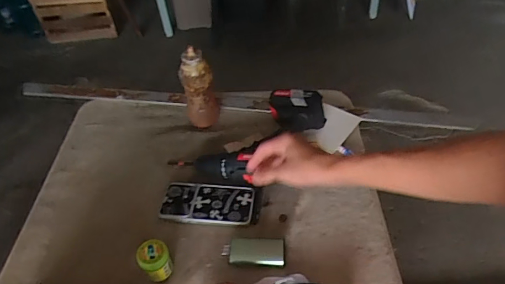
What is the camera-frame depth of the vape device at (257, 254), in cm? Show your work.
Edges: (222, 251), (284, 253)
Physical span across the line of sight ≈ 9.6 cm
Span in the image = √((284 - 222)² + (253 - 251)²) = 62 px
Focal length ≈ 390 px
Depth = focal length × physical span / span in the image = 390 × 9.6 / 62 = 60.4 cm
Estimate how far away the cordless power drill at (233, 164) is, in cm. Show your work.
Edges: (199, 172), (320, 95)
Physical span across the line of sight ≈ 26.9 cm
Span in the image = √((320 - 199)² + (172 - 95)²) = 143 px
Depth = focal length × physical span / span in the image = 390 × 26.9 / 143 = 73.4 cm
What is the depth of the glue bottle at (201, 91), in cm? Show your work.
Edges: (188, 45), (208, 127)
Physical span across the line of sight ≈ 16.8 cm
Span in the image = √((208 - 188)² + (127 - 45)²) = 84 px
Depth = focal length × physical span / span in the image = 390 × 16.8 / 84 = 78.0 cm
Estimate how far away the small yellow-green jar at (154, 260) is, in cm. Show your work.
Edges: (154, 239), (154, 282)
Physical span across the line of sight ≈ 6.4 cm
Span in the image = 282 - 239 = 43 px
Depth = focal length × physical span / span in the image = 390 × 6.4 / 43 = 58.0 cm
